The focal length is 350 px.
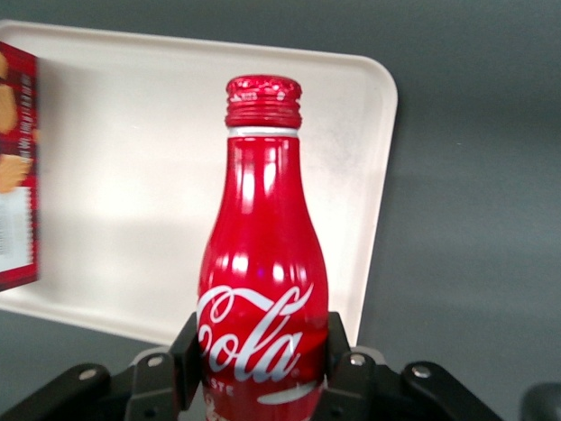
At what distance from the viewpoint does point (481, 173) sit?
284 millimetres

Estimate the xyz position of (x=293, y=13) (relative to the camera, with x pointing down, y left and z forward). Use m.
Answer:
(-0.171, -0.011, 0.298)

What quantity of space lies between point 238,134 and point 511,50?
27.7 centimetres

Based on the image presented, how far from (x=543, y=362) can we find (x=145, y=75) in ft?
1.39

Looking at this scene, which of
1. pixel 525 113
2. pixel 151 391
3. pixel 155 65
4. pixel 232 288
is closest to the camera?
pixel 151 391

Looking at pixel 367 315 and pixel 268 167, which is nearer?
pixel 268 167

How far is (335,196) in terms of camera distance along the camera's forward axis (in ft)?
0.98

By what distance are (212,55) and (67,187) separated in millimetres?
188

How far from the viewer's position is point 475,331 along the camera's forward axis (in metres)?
0.29

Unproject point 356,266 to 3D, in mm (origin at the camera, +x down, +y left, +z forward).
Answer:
(48, -66, 300)

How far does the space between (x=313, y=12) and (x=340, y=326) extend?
0.27 m

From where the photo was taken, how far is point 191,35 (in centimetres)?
31.0

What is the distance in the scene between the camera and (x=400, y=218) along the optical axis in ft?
0.96

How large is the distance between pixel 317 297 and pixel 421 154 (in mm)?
214

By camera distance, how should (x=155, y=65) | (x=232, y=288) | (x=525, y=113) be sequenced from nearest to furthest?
(x=232, y=288) < (x=525, y=113) < (x=155, y=65)

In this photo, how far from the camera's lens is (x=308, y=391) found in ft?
0.40

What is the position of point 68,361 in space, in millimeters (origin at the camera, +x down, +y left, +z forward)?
(150, 211, 344)

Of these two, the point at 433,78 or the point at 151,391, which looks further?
the point at 433,78

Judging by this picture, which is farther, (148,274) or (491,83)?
(148,274)

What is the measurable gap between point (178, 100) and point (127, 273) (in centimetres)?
16.9

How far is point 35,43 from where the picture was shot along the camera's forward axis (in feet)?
1.08

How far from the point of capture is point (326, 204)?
30.1 centimetres

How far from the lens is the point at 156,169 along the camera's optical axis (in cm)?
32.1
